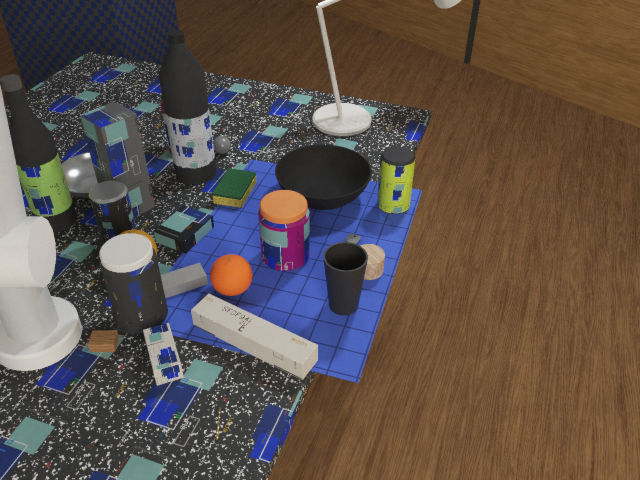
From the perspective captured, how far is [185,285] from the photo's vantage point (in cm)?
109.1

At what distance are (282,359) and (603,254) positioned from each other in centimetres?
169.9

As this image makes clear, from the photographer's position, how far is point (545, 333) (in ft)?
6.505

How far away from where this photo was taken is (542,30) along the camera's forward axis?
3.079 metres

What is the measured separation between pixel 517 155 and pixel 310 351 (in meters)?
2.084

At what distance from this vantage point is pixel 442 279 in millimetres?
2167

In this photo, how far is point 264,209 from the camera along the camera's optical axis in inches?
42.44

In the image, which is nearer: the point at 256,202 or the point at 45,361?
the point at 45,361

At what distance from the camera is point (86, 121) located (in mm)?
1136

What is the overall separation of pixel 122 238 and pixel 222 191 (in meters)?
0.336

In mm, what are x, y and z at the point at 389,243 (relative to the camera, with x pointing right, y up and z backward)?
(131, -7, -1201)

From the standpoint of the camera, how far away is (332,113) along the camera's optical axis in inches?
60.89

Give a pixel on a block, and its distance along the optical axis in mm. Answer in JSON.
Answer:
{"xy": [183, 280], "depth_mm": 1091}

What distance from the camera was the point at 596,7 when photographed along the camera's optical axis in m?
2.846

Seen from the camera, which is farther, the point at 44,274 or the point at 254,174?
the point at 254,174

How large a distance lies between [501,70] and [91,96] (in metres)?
2.354

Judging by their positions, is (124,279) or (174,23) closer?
(124,279)

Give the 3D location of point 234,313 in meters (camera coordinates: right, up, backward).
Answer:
(-0.136, -0.117, -1.010)
